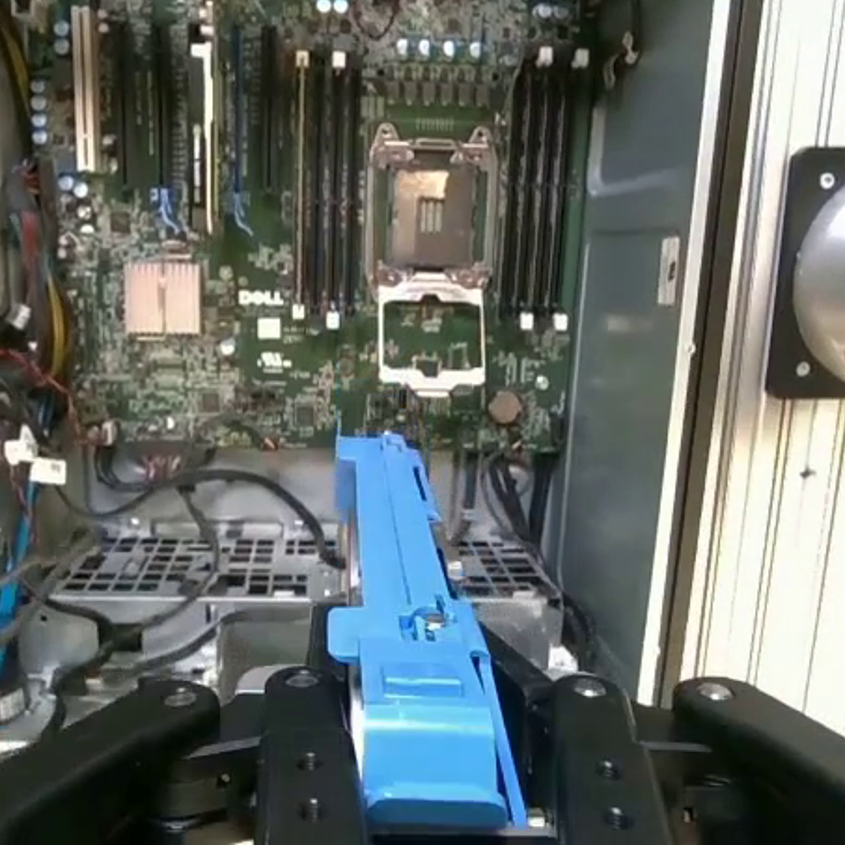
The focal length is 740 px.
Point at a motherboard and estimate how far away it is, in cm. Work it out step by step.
Position in the image: (304, 194)
Edge pixels: (56, 199), (581, 199)
Apparent span = 581 - 56 = 525 px
Actual span ≈ 30.9 cm
Depth = focal length * actual span / apparent span = 740 * 30.9 / 525 = 43.6 cm
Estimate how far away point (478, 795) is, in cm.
9.8
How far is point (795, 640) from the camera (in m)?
0.547
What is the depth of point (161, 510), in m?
0.487
